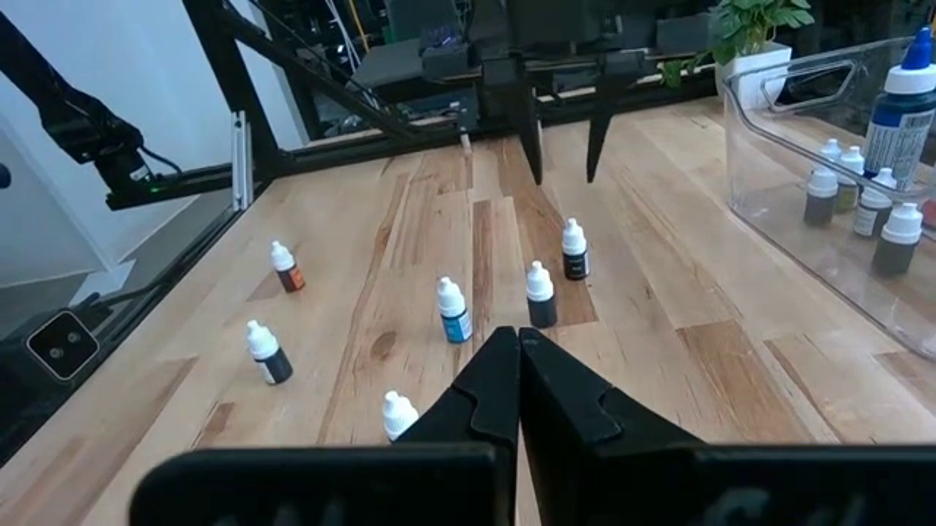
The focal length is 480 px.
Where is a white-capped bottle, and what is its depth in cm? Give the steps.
Position in the image: (454, 309)
Opposite edges: (445, 276), (462, 343)
Apparent size = sqrt((462 - 445)**2 + (343 - 276)**2) = 69 px
Real size ~ 4.9 cm
Distance from the camera = focal length * real size / apparent size = 480 * 4.9 / 69 = 34.1 cm
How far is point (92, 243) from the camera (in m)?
2.381
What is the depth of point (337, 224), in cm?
55.5
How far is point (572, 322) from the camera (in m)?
0.331
